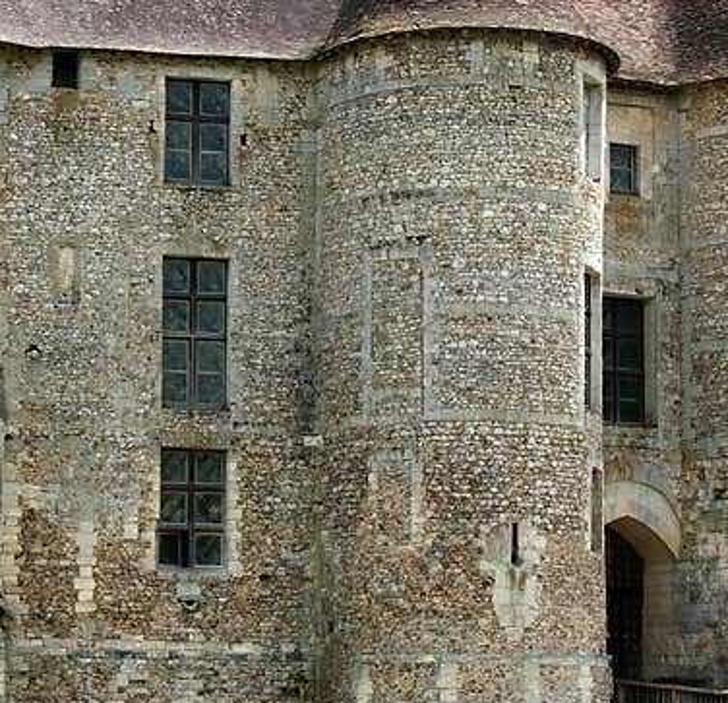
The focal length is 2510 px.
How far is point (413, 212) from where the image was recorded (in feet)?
118

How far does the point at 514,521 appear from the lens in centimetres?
3493

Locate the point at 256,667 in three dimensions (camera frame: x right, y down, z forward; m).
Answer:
(-1.56, 4.59, 36.44)

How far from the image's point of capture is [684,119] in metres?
40.3

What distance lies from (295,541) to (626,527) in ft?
18.6

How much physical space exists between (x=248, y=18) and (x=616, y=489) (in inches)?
358

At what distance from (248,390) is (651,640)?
7.66 meters

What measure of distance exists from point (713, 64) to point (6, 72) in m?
11.2

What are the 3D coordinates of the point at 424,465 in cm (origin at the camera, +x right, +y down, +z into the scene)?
(85, 159, 3508)

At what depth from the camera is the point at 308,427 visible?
37.0m

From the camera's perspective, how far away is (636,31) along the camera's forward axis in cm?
4092

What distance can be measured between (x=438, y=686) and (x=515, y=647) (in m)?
1.19

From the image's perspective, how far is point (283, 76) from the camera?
124 feet

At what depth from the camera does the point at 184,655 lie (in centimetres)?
3618

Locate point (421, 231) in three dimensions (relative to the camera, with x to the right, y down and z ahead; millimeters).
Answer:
(803, -1698, 35789)

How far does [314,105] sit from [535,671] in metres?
9.21

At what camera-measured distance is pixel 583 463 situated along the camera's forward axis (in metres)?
35.8

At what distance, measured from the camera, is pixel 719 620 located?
1517 inches
